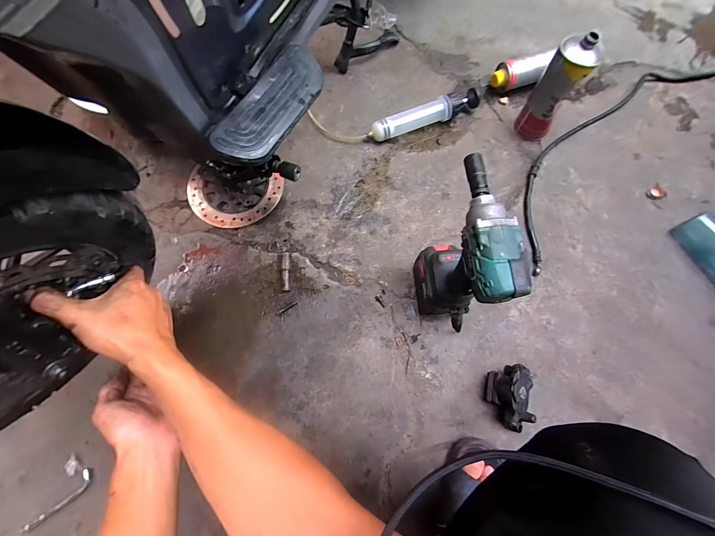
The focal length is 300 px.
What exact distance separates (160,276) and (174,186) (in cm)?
21.3

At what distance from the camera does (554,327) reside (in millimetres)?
580

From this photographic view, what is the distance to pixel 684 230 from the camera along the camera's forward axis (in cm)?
60.4

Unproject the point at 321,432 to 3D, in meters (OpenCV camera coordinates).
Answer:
(-0.064, 0.291, 0.532)

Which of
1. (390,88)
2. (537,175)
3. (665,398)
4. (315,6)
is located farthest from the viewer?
(390,88)

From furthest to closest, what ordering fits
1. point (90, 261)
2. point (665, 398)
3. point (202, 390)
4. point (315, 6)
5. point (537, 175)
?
point (537, 175), point (665, 398), point (315, 6), point (90, 261), point (202, 390)

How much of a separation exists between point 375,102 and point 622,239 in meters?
0.632

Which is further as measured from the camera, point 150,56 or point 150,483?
point 150,483

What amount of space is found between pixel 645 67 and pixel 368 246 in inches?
33.09

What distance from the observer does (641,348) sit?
0.559 meters

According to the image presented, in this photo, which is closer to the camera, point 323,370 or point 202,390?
point 202,390

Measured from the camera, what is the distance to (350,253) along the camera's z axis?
2.094ft

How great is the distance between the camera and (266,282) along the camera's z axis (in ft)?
2.013

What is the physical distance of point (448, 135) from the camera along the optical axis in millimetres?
731

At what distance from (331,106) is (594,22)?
27.92 inches

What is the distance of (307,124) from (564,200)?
2.008 feet

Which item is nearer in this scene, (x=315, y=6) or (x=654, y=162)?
(x=315, y=6)

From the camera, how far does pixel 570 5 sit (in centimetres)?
80.8

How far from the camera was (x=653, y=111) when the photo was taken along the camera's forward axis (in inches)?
28.34

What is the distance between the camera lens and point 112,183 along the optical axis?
1.081 feet

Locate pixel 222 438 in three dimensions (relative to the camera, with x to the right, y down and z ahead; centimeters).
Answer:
(-12.4, 15.6, 27.6)

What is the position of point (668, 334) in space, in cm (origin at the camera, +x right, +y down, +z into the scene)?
(59.5, 12.8, 57.5)

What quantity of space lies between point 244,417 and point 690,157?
1.031 meters
